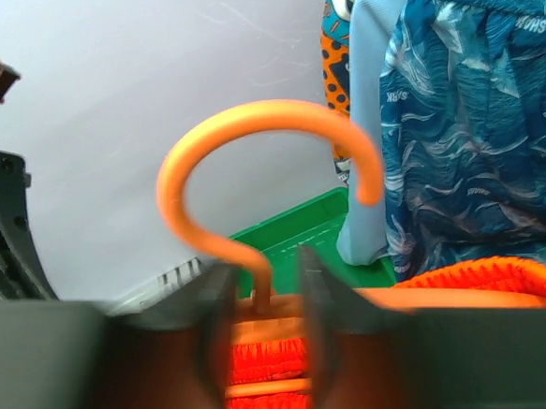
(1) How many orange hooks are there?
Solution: There is one orange hook.
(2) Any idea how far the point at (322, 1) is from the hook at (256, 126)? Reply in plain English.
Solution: Straight line: 53.3 cm.
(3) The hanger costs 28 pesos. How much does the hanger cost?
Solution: The hanger costs 28 pesos.
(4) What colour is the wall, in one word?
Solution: White
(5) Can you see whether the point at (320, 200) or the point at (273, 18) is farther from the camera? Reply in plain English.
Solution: Probably the point at (320, 200).
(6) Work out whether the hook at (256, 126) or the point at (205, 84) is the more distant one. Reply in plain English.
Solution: The point at (205, 84) sits farther back.
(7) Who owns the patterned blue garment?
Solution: Can't tell from the photo.
